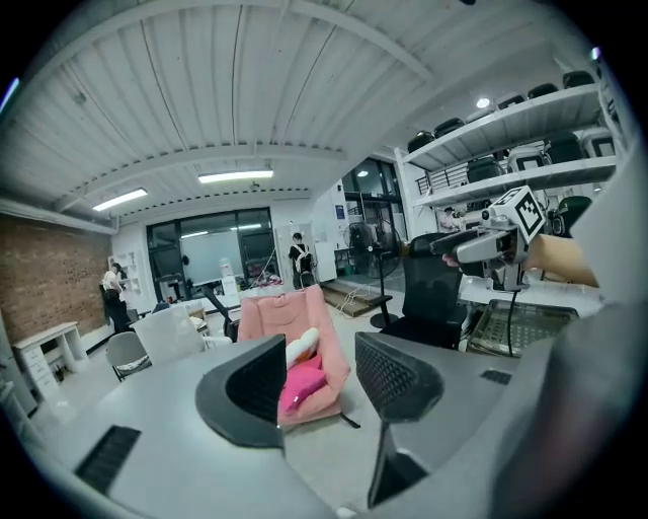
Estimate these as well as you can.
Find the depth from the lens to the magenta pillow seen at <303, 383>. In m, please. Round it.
The depth is 0.61 m.
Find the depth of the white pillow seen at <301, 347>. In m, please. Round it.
The depth is 0.78 m.
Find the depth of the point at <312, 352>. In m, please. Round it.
The depth is 0.83 m.
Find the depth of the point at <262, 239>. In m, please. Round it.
The depth is 4.07 m.
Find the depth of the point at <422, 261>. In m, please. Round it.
The depth is 1.11 m.
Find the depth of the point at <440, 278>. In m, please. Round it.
The depth is 0.97 m.
